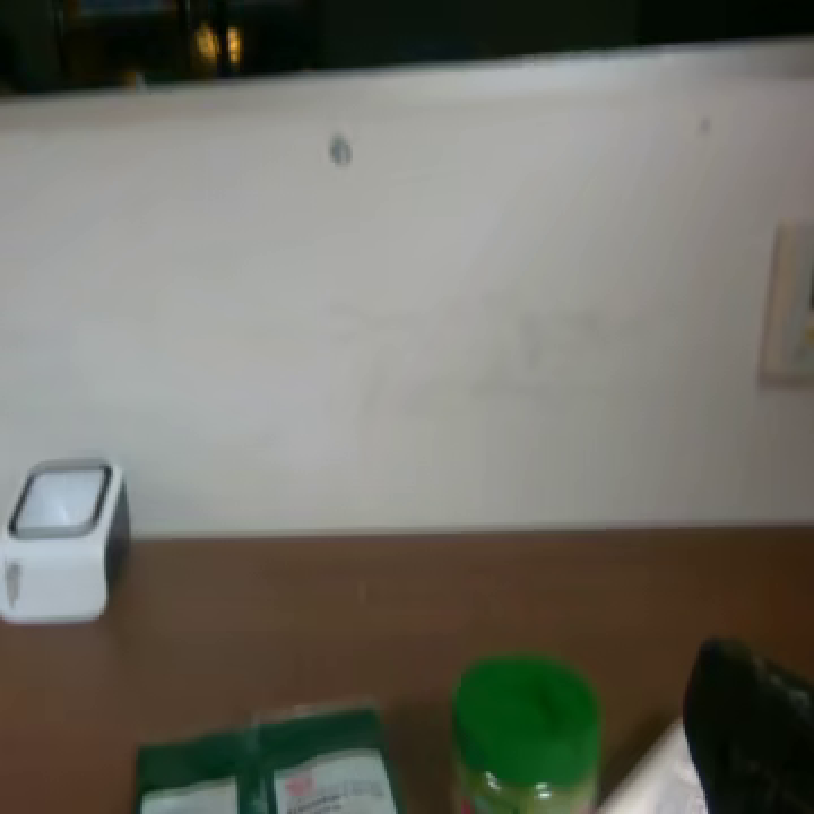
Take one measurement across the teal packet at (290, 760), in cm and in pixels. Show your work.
Physical span ≈ 14.4 cm
Endpoints: (139, 760), (387, 760)
Apparent span = 387 - 139 = 248 px
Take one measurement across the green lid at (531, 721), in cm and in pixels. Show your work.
Physical span ≈ 6.4 cm
Endpoints: (453, 721), (600, 721)
Apparent span = 600 - 453 = 147 px
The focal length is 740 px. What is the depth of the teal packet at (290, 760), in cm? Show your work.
Depth = focal length * physical span / apparent span = 740 * 14.4 / 248 = 43.0 cm
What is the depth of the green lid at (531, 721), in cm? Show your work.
Depth = focal length * physical span / apparent span = 740 * 6.4 / 147 = 32.2 cm
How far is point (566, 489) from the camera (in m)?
0.655
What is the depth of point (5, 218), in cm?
61.8
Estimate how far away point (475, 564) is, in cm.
61.7
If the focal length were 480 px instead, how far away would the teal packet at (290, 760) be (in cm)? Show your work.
Depth = focal length * physical span / apparent span = 480 * 14.4 / 248 = 27.9 cm
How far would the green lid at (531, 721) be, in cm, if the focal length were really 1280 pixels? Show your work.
Depth = focal length * physical span / apparent span = 1280 * 6.4 / 147 = 55.7 cm
